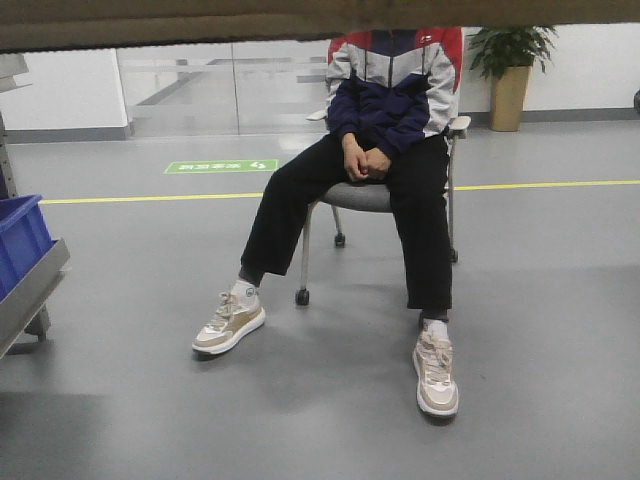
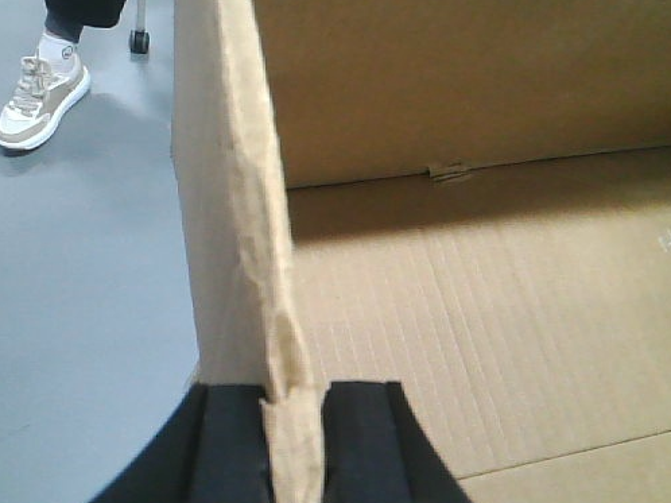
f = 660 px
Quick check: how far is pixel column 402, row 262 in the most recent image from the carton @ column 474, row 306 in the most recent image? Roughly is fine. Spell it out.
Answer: Forty-one millimetres
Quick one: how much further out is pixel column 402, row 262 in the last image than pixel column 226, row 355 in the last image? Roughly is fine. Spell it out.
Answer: Two hundred nine millimetres
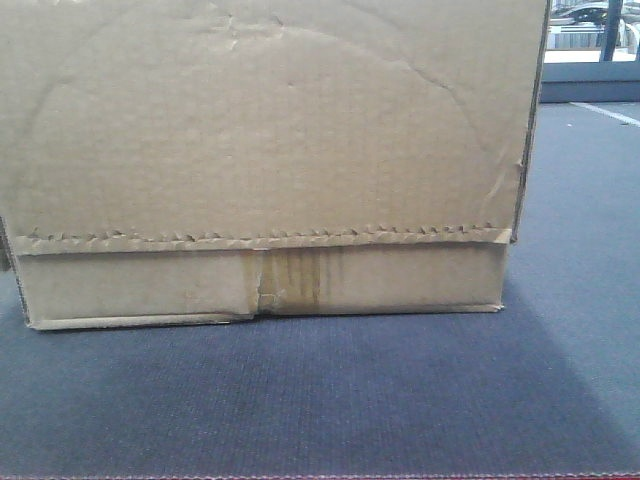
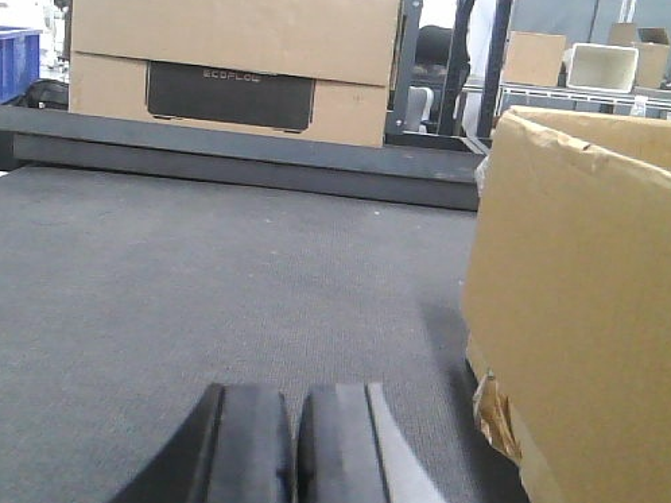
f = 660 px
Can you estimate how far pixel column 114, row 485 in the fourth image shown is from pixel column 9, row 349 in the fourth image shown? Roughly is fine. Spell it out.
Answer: One hundred seventy-two millimetres
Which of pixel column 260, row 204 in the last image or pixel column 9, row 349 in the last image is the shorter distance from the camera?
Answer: Pixel column 9, row 349 in the last image
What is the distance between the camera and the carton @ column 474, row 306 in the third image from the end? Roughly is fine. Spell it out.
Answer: Three hundred forty millimetres
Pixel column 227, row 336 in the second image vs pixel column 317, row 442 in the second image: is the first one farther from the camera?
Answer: Yes
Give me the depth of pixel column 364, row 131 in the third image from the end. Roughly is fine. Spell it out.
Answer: Three hundred sixteen millimetres
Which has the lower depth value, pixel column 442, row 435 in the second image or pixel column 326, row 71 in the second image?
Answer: Pixel column 326, row 71 in the second image
